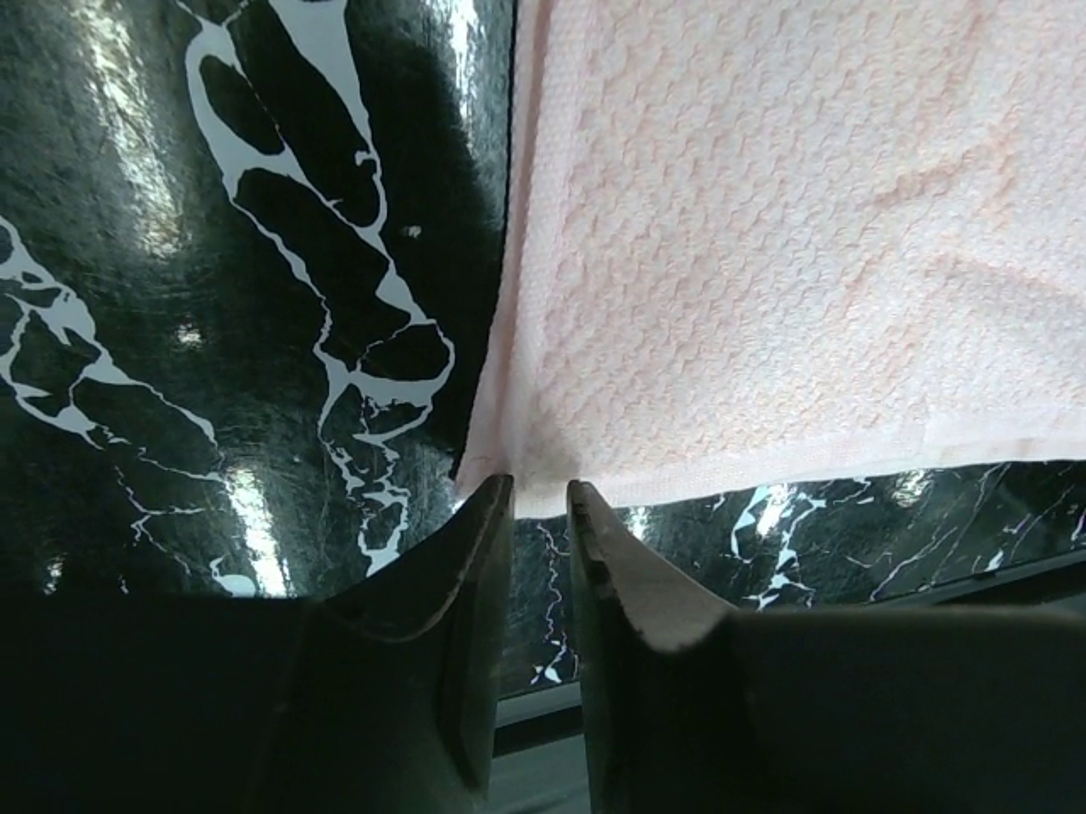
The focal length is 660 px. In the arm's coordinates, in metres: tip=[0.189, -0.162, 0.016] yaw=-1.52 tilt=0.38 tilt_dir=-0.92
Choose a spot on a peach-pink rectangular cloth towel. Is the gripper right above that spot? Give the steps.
Peach-pink rectangular cloth towel: at (798, 245)
Going straight down, the gripper lands at: (528, 479)
Offset right in the image ≈ 0.059 m
Offset up in the image ≈ 0.051 m
Image right, in the arm's axes = (cos(yaw), sin(yaw)) = (cos(-1.52), sin(-1.52)) = (0.051, -0.999)
Image up, in the arm's axes = (-sin(yaw), cos(yaw)) = (0.999, 0.051)
Move = offset right × image right + offset up × image up = 0.059 × (0.051, -0.999) + 0.051 × (0.999, 0.051) = (0.054, -0.056) m
Target = tip + move = (0.189, -0.162) + (0.054, -0.056) = (0.243, -0.218) m
Length of the move = √(0.054² + (-0.056)²) = 0.078 m
Lined up (within 0.02 m)? 0.078 ≥ 0.02, so no
